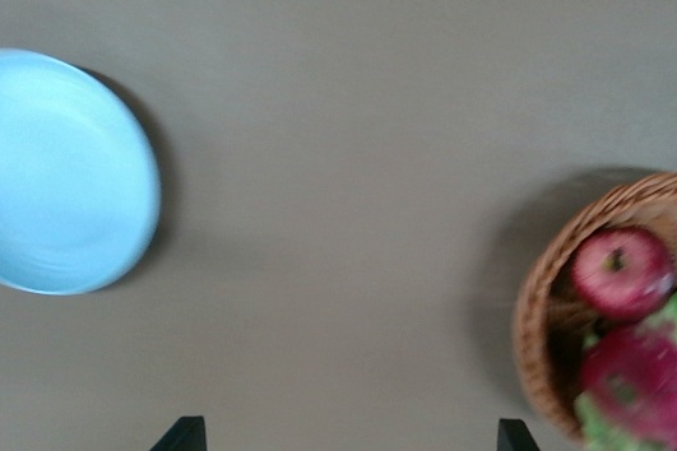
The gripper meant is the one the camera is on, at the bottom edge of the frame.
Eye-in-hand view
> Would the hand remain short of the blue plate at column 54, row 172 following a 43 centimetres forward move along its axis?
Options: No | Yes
No
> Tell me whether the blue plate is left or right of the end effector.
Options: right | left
left
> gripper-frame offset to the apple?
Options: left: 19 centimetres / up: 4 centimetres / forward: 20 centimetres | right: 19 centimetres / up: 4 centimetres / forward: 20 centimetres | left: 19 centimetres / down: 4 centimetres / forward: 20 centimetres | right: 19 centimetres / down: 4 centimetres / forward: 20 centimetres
right: 19 centimetres / up: 4 centimetres / forward: 20 centimetres
